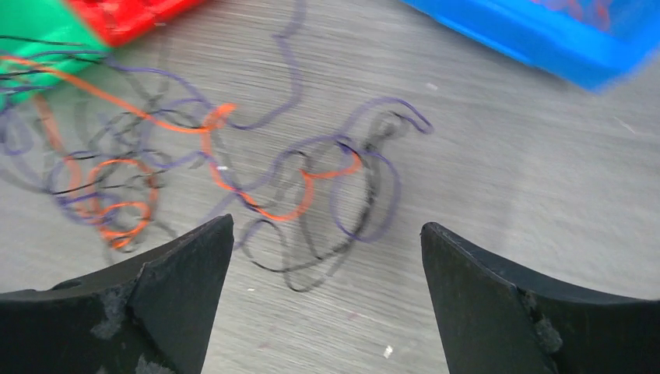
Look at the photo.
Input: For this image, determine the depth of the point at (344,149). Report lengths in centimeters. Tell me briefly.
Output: Maybe 25 cm.
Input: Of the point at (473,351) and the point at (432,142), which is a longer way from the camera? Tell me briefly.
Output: Farther: the point at (432,142)
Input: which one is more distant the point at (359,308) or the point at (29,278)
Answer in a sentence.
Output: The point at (29,278) sits farther back.
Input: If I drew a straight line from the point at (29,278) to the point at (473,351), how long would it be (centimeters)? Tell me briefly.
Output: Somewhere around 36 cm.
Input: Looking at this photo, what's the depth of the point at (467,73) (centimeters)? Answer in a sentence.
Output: Its depth is about 24 cm.
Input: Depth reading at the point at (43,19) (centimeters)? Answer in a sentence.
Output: I'd say 30 cm.
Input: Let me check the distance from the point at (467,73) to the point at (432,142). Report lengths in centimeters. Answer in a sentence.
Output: It comes to 6 cm.
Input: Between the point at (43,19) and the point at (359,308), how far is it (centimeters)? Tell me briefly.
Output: About 37 cm, straight-line.
